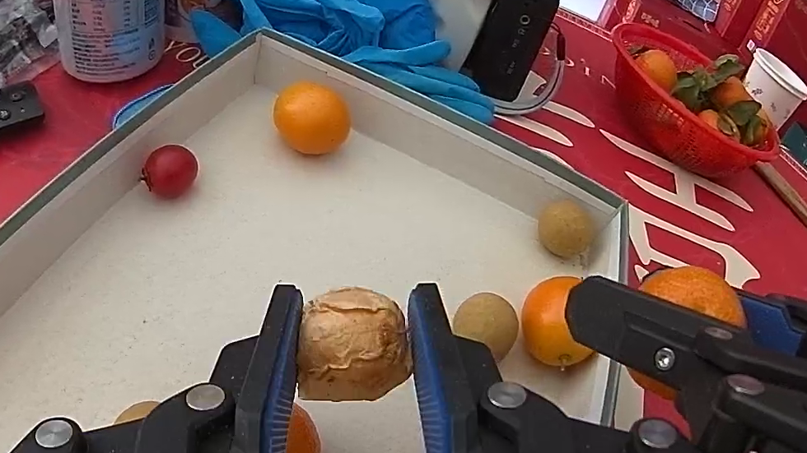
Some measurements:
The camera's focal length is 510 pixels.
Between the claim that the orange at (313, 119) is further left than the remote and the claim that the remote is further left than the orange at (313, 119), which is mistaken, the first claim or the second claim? the first claim
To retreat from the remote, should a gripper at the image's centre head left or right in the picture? right
